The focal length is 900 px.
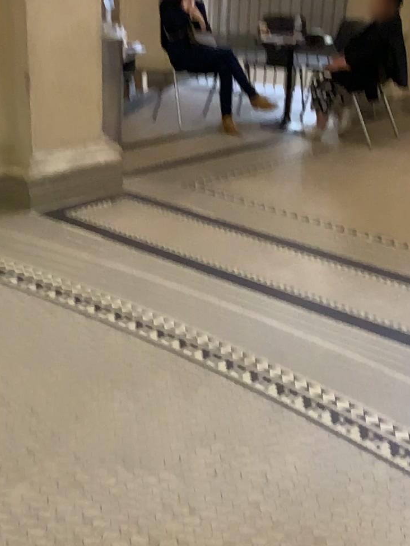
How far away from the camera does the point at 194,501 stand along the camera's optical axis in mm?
2551

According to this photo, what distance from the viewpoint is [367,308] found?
3.91 metres

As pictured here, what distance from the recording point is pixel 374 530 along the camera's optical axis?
8.06 feet

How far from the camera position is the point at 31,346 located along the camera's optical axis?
3.42 m

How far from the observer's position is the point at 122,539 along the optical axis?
2375mm

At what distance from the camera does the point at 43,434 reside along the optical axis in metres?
2.84

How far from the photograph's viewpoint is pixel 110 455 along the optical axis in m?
2.75

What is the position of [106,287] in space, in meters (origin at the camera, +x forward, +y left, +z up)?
(4.01, 0.44, -0.07)

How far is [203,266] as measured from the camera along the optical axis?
432 centimetres

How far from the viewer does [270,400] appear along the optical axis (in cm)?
311
